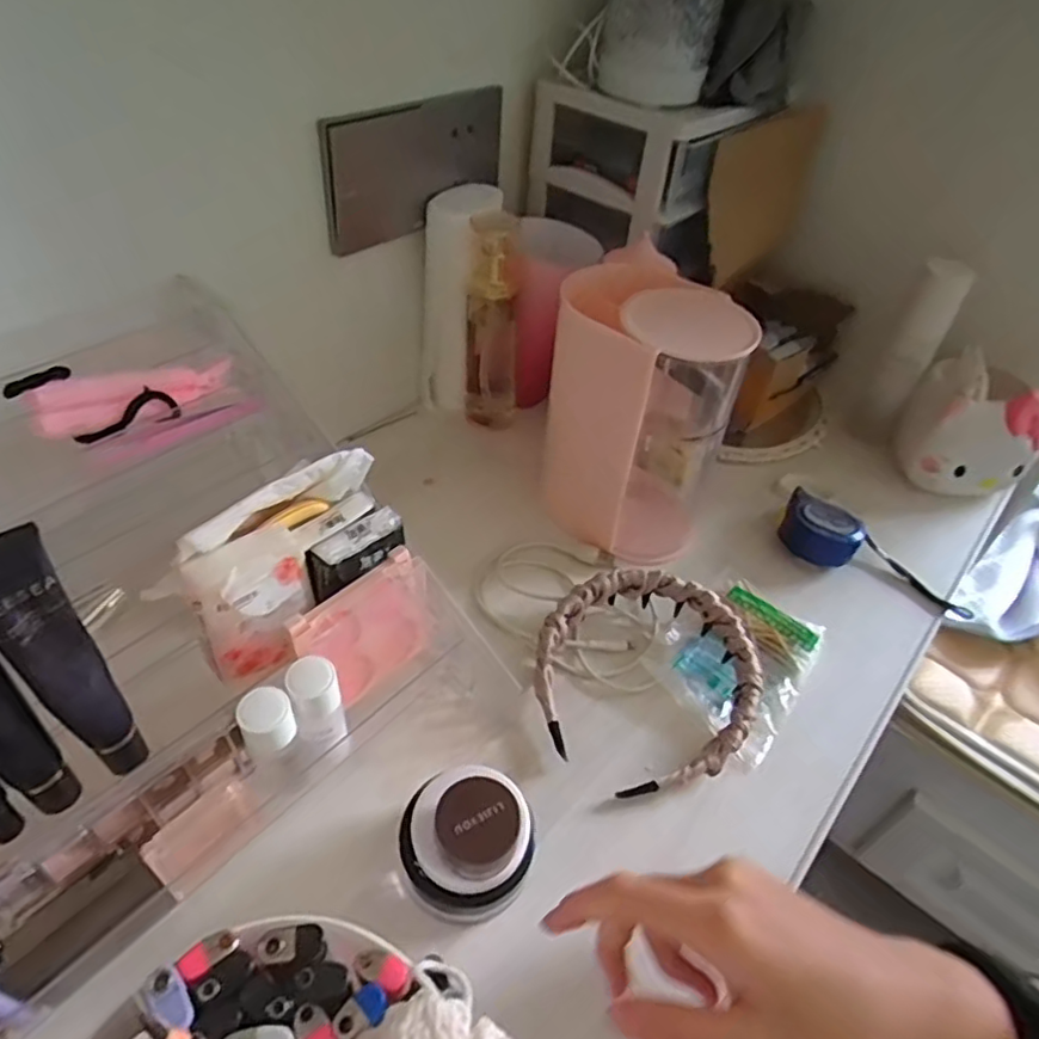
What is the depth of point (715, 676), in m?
0.45
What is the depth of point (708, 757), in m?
0.41
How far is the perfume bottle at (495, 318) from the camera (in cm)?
58.3
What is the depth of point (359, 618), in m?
0.37
